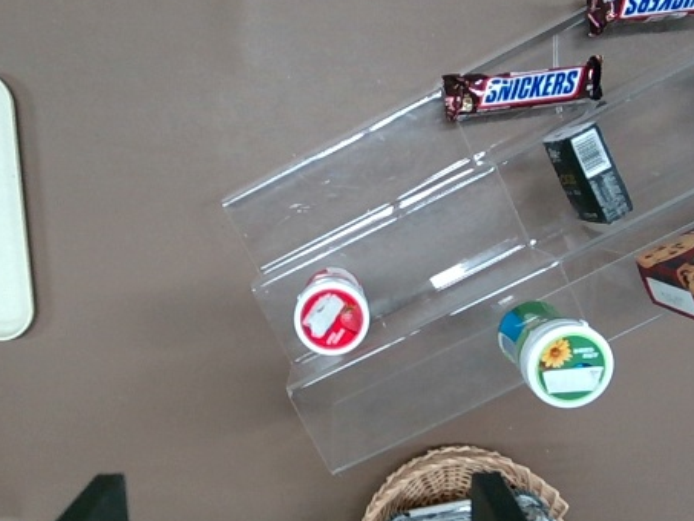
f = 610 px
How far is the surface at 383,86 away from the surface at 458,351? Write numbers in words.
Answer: twenty-five centimetres
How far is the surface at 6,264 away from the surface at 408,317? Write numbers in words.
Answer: thirty-eight centimetres
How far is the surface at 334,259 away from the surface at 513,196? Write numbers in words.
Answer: eighteen centimetres
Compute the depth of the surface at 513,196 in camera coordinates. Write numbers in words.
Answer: fifty-seven centimetres
